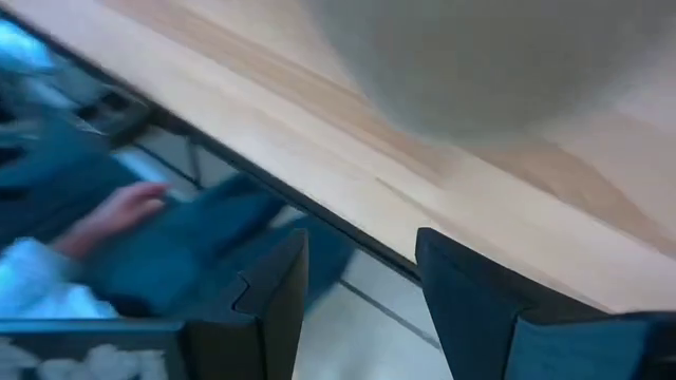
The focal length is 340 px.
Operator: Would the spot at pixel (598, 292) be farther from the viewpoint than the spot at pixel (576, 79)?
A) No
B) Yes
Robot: B
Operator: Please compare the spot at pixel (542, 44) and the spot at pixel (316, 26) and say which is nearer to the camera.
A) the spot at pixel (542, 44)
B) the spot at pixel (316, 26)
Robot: A
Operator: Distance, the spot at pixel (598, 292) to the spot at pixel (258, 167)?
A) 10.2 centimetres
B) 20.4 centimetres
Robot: B
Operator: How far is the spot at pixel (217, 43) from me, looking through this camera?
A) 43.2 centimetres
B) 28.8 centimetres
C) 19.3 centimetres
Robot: C
